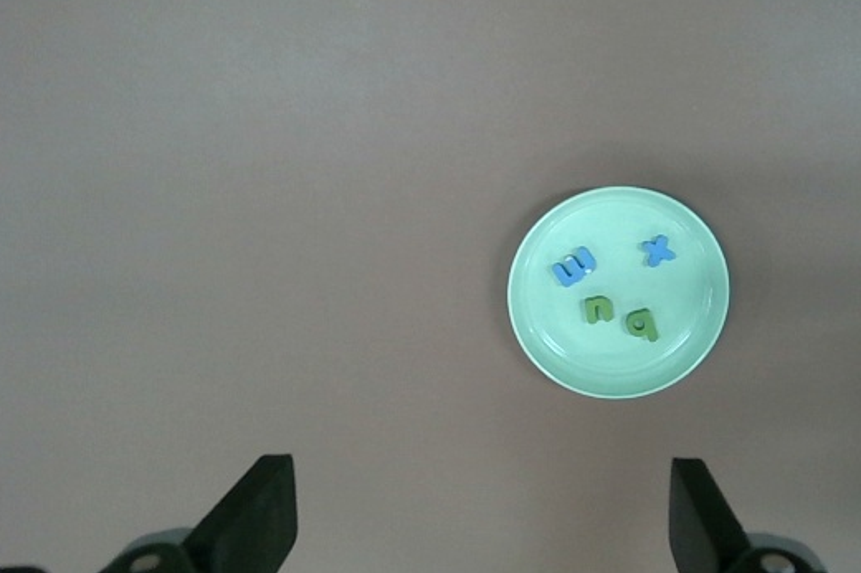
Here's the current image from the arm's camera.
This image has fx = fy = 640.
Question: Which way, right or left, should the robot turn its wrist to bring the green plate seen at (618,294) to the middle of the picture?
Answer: Right.

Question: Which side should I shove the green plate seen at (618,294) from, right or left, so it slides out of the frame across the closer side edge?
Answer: Left.

